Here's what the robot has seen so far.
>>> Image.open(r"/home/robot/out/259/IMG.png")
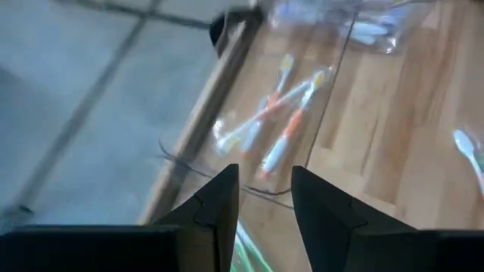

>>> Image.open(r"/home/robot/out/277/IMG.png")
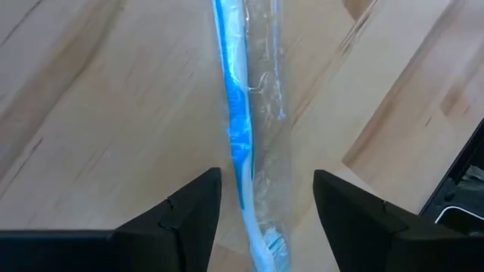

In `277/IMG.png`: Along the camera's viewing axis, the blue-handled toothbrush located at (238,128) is 4 inches out.
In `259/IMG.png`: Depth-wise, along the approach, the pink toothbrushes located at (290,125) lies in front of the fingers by 10 inches.
